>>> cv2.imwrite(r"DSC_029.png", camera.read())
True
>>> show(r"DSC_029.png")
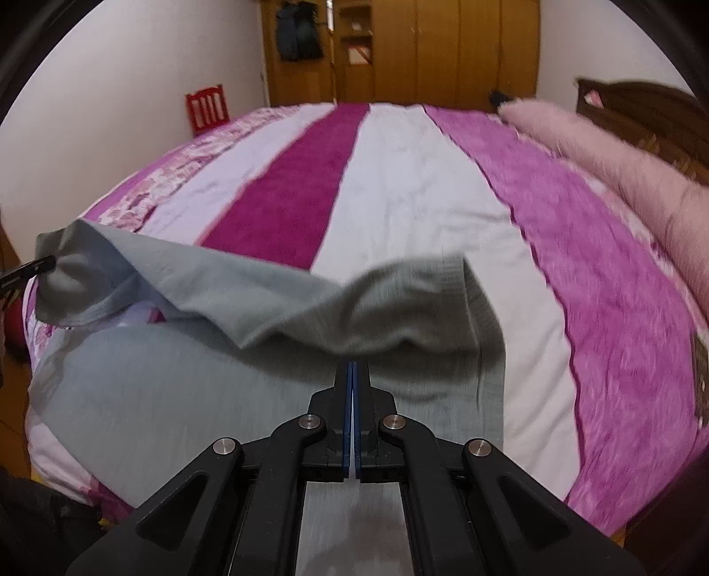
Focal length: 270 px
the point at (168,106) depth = 1406 mm
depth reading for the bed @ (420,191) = 411 mm
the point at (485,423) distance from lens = 171 mm
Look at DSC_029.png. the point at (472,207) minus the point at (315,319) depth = 188 mm
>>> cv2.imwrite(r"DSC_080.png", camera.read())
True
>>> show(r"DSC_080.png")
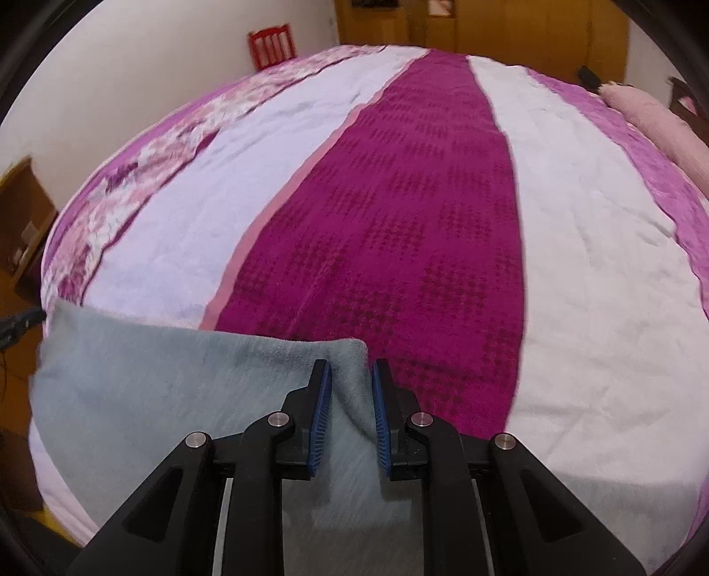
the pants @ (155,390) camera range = 116 mm
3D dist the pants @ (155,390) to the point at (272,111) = 396 mm
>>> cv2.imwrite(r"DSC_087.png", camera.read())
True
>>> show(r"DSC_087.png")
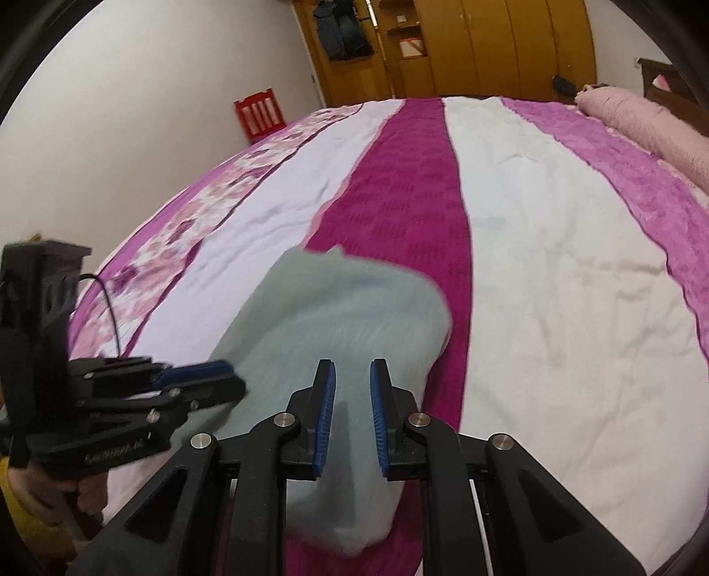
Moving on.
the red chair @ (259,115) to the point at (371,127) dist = 1830 mm
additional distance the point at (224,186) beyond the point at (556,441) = 469 mm
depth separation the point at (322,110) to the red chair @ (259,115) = 678 mm
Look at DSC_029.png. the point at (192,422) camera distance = 183 mm
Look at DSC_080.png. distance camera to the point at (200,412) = 109 mm
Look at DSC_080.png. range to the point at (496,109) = 296 mm
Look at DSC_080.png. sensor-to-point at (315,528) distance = 77 mm
